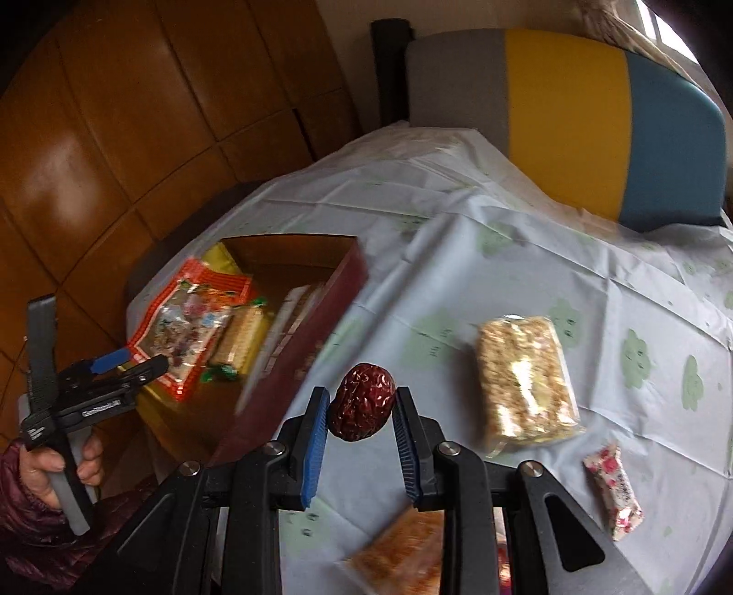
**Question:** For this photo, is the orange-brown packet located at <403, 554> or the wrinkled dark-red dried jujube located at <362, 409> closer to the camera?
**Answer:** the wrinkled dark-red dried jujube

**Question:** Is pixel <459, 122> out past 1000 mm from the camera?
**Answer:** no

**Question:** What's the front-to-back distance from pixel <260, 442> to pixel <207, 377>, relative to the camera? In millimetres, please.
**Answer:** 71 mm

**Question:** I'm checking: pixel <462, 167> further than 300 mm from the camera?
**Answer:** yes

